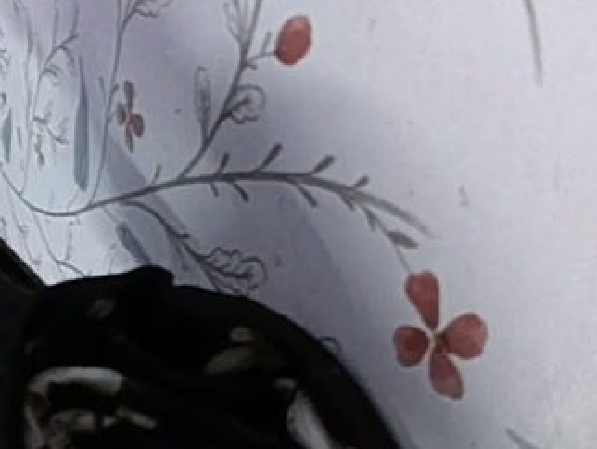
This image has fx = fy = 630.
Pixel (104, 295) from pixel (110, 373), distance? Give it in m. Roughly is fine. 0.01
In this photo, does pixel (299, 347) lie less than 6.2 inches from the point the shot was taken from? Yes
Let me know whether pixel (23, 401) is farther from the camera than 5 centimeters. Yes
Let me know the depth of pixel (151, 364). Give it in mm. 69
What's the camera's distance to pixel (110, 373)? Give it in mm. 66
